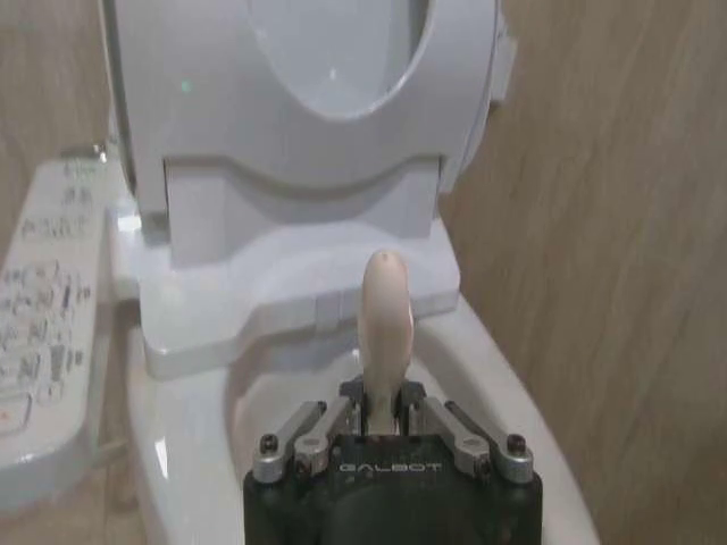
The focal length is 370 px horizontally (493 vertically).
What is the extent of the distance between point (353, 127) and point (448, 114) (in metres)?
0.116

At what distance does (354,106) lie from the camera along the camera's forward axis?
0.386m

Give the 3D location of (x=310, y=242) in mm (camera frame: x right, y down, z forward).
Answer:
(-69, -30, 439)

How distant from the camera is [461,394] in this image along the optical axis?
44.7 cm

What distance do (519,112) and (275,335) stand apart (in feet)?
1.937

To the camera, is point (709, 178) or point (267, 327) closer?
point (267, 327)

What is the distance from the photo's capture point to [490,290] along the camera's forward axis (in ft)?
2.809

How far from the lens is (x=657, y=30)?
0.535 metres

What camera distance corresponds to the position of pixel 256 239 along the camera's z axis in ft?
1.347

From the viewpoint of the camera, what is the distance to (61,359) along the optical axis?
243mm

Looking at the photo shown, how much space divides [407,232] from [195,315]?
269 mm

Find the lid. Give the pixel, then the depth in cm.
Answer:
(205, 92), 31.5 cm

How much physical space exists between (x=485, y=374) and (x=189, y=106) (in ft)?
1.216

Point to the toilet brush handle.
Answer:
(383, 312)

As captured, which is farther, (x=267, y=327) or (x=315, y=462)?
(x=267, y=327)

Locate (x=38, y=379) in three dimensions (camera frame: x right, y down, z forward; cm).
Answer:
(-20.9, 4.9, 23.0)

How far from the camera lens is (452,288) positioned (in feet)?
1.622

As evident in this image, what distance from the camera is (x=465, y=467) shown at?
0.403 ft
